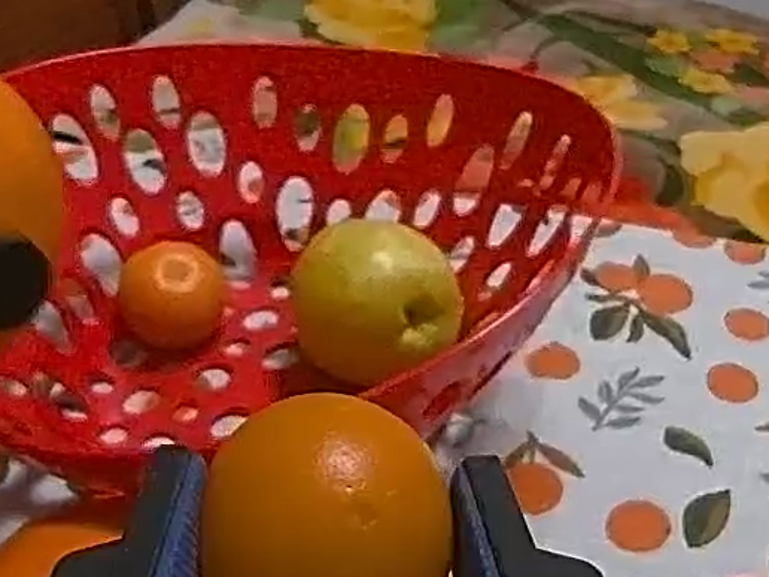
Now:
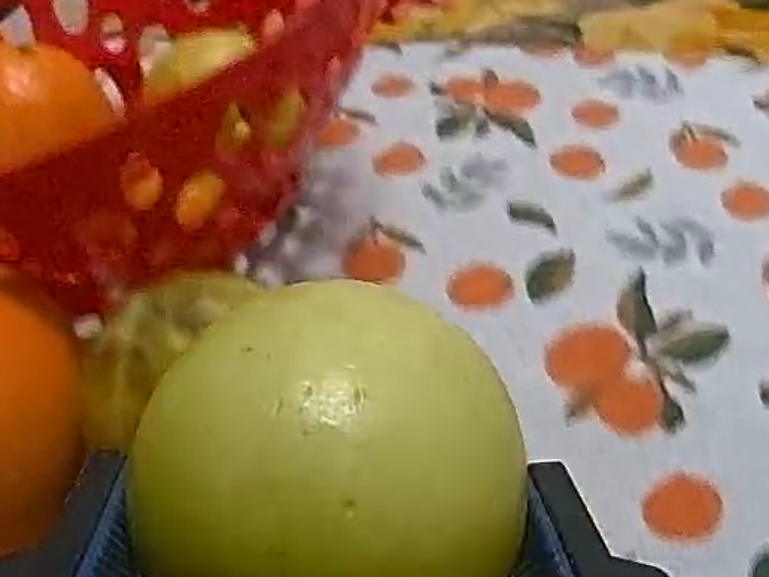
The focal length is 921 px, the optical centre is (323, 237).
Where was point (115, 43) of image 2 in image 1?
[252, 194]
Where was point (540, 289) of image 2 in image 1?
[697, 535]
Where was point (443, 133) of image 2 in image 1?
[597, 332]
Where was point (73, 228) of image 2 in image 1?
hidden
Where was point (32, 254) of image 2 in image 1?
hidden
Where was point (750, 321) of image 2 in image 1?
out of view
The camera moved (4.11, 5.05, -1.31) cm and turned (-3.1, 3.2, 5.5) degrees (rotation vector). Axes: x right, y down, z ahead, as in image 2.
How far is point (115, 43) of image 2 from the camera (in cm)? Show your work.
Same point in image 1: (252, 194)
Lens distortion: small
Without the rotation = (252, 194) rotated by (3.1, -3.2, -5.5) degrees = (193, 153)
Disparity in y = 153 − 43 = 110 px
Pixels from centre = 153 − 237 = -84 px
Depth = (focal length × move down − pixels from centre × move ahead) / disparity = (921 × 5.05 − (-84) × (-1.31)) / 110 = (4651.05 − 110.04) / 110 = 4541.01 / 110 = 41.3 cm
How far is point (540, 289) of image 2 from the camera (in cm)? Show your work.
Same point in image 1: (697, 535)
Lens distortion: too large to triangulate
Depth ≈ 28.2 cm
